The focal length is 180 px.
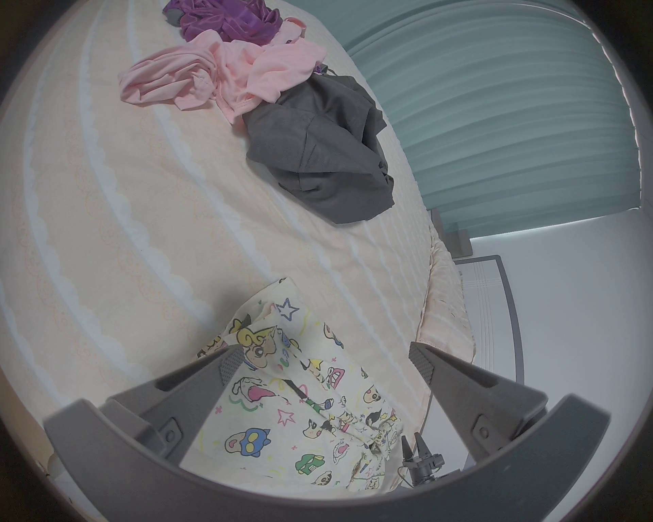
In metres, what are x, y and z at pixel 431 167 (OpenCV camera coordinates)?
(0.802, -0.708, 1.121)

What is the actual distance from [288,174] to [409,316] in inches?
19.98

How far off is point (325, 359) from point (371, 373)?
0.17m

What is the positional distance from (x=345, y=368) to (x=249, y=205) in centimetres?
24.8

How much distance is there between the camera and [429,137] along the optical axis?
3.202 feet

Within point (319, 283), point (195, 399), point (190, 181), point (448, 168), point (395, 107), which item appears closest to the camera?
point (195, 399)

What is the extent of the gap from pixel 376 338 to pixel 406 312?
0.20 meters

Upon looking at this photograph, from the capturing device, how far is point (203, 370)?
54 mm

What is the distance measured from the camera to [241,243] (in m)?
0.17

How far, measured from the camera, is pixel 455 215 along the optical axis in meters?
1.31

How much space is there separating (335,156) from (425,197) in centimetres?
147.4

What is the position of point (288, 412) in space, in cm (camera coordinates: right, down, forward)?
(-4.2, 17.2, 15.8)

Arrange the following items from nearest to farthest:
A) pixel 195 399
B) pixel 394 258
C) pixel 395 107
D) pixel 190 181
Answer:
pixel 195 399 < pixel 190 181 < pixel 394 258 < pixel 395 107

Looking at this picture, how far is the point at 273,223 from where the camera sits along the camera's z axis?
0.652 feet

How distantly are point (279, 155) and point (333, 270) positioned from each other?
0.17 meters

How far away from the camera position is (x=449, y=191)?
1172 millimetres

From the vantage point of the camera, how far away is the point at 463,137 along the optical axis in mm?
853

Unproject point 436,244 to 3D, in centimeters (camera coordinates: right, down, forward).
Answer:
(62.7, -9.3, 89.1)

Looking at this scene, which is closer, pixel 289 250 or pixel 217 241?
pixel 217 241

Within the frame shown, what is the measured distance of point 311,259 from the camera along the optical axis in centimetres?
23.5

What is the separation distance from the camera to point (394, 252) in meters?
0.46

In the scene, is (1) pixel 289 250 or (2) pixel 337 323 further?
(2) pixel 337 323

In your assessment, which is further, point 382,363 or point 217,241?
point 382,363
